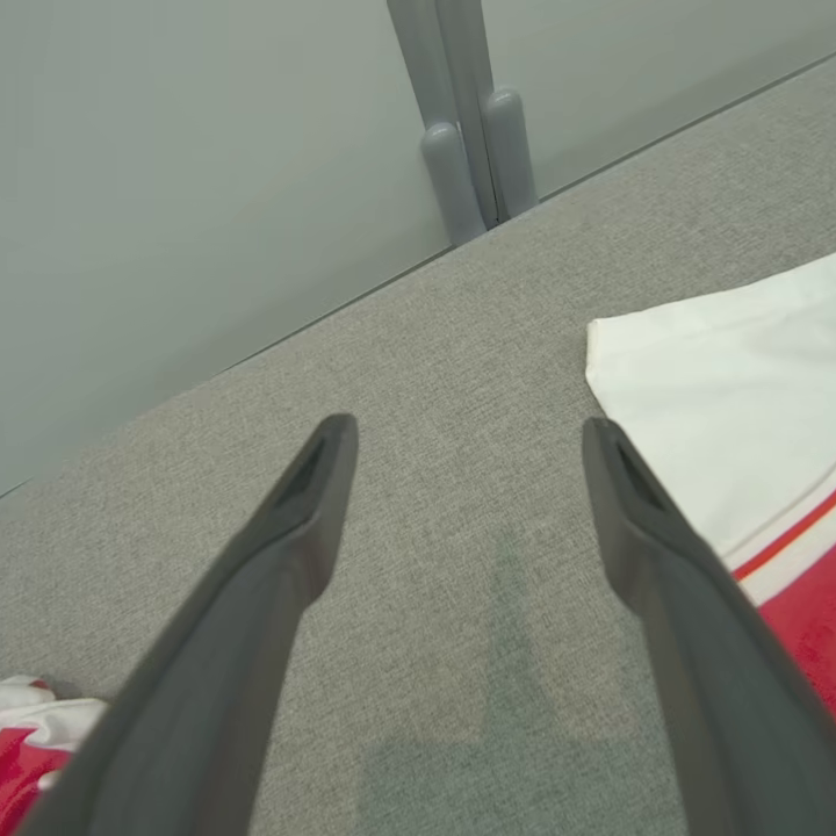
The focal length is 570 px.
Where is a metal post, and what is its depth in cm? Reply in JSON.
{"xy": [465, 116], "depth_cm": 53.7}
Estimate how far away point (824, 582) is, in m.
0.187
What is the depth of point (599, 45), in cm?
53.4
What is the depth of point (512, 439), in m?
0.239
